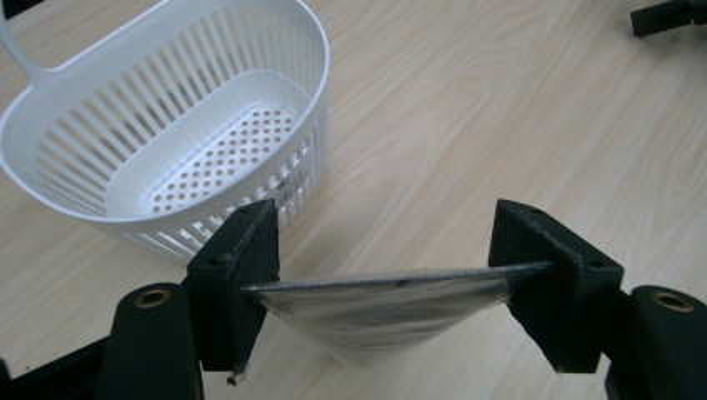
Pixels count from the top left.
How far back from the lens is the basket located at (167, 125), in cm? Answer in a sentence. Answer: From where the picture was taken, the basket located at (167, 125) is about 24.4 cm away.
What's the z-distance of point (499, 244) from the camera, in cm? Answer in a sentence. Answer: From the lens, point (499, 244) is about 10.6 cm away.
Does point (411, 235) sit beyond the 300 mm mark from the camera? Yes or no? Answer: No
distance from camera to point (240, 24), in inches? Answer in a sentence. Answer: The estimated depth of point (240, 24) from the camera is 9.1 in.
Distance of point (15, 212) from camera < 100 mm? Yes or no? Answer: No
